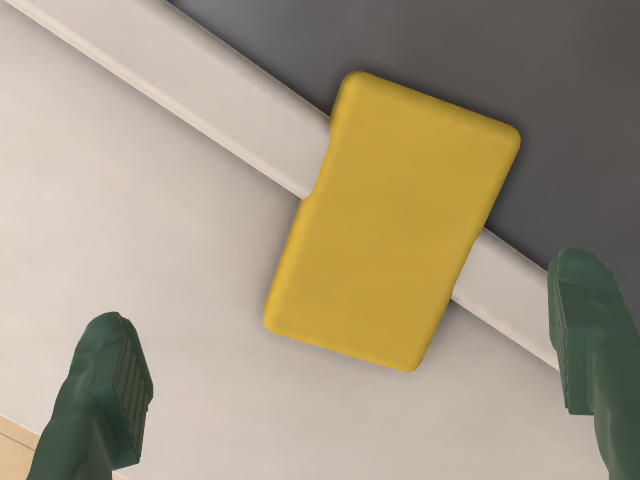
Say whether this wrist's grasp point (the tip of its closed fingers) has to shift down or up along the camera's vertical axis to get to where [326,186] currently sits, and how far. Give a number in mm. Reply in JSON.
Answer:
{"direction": "up", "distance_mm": 52}

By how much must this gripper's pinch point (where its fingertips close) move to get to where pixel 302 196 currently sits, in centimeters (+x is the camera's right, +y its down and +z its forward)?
(-1.5, -4.8, 9.6)

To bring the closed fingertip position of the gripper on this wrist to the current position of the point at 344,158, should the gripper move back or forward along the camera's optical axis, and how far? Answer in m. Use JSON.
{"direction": "forward", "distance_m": 0.085}

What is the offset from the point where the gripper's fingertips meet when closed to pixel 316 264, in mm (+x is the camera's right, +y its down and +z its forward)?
(-8, -15, 102)

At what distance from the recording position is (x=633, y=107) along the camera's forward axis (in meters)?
0.277

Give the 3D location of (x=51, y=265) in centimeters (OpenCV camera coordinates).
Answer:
(-14.6, 1.4, 30.3)

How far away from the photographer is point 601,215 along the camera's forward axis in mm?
295

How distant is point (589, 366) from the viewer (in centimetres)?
13.0

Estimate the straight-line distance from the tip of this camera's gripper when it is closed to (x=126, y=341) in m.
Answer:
0.064

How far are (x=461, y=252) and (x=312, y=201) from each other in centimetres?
7.8

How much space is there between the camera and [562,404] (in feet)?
1.108

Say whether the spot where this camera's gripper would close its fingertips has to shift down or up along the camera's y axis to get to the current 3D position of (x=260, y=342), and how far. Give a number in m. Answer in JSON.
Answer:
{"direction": "down", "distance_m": 0.032}

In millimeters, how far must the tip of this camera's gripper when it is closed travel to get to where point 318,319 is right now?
112

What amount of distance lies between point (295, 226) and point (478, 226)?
0.090 metres

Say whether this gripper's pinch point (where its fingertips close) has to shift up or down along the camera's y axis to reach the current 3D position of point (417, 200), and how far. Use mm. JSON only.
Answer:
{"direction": "up", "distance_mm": 46}

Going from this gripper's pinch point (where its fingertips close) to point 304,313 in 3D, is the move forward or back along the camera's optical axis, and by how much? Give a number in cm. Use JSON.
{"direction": "forward", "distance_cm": 11.0}

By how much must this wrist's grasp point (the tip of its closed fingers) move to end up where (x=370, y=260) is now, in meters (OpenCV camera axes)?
(0.019, -0.017, 0.102)

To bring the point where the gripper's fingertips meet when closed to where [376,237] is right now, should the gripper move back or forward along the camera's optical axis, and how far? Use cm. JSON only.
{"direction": "forward", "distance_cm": 9.8}

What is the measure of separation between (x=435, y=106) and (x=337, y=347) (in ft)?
0.430

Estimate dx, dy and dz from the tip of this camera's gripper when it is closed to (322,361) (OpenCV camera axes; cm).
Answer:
(-0.5, 4.4, 15.0)
